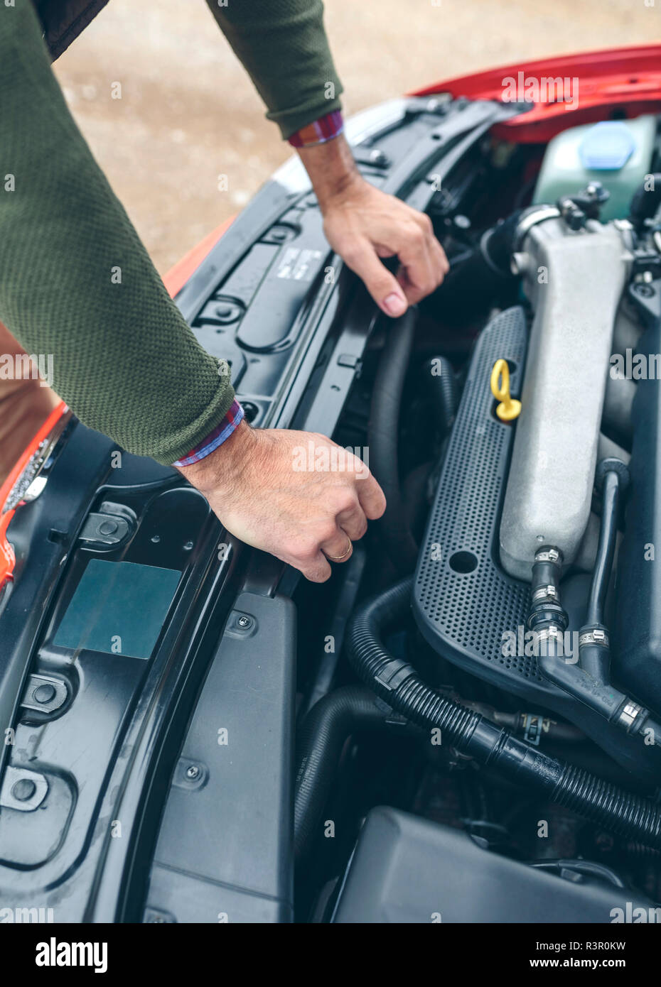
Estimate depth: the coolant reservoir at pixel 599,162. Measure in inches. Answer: around 46.6 in
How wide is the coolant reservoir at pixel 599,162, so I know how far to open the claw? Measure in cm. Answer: around 15.0 cm
